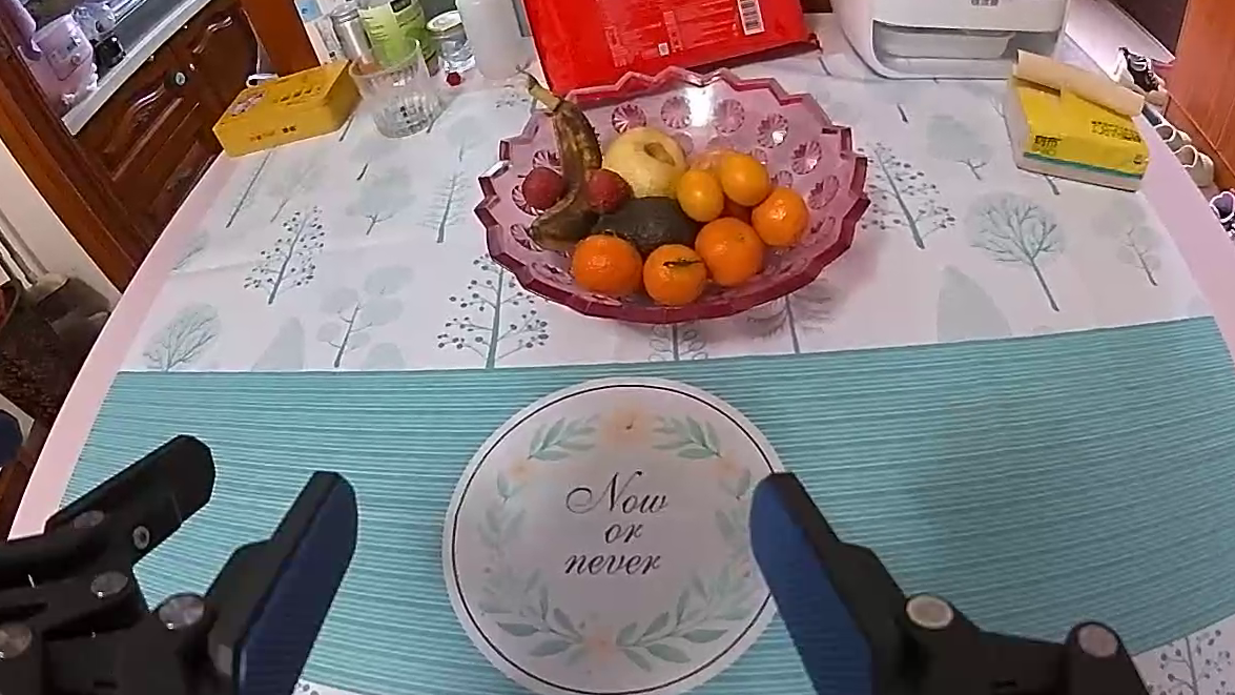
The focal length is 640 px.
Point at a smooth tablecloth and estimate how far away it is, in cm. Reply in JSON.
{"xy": [971, 426], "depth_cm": 33.4}
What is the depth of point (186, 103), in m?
1.553
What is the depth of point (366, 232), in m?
0.582
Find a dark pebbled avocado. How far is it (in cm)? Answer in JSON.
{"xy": [640, 221], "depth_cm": 43.0}
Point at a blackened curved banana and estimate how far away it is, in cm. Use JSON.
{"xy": [578, 172], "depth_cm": 48.5}
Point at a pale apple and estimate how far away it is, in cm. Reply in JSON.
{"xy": [651, 159], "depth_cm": 46.2}
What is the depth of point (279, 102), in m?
0.729
